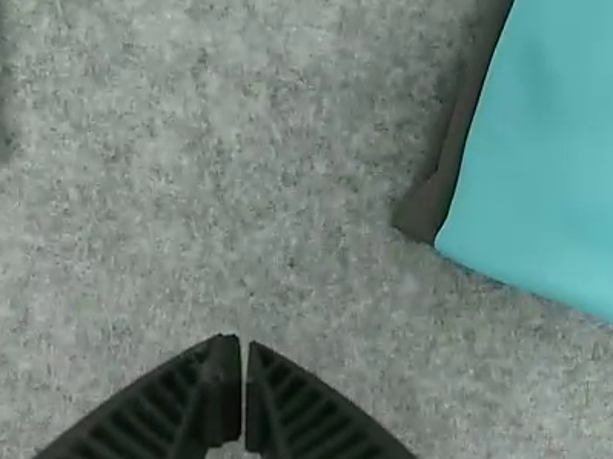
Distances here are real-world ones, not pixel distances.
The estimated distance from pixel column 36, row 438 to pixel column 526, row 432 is 191 millimetres.
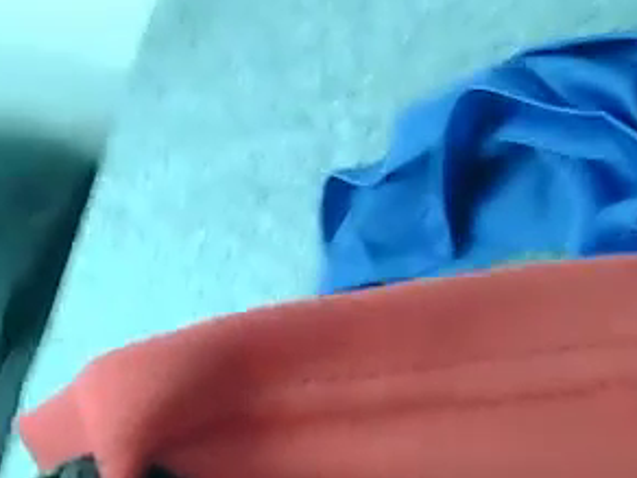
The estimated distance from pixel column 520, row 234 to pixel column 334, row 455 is 251 millimetres.
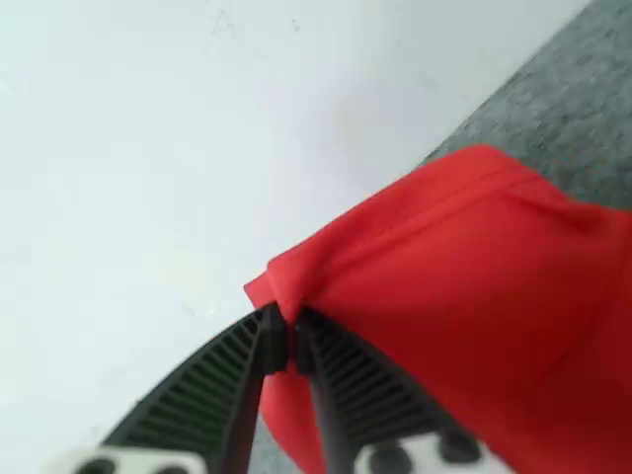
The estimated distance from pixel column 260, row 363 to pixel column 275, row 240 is 210 millimetres.
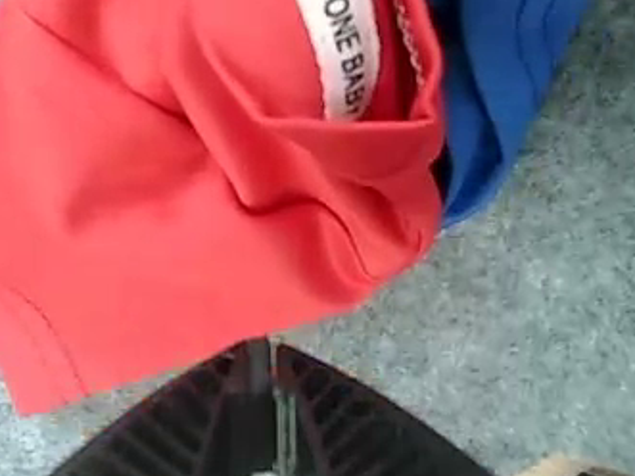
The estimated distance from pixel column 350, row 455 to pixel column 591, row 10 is 116 millimetres.
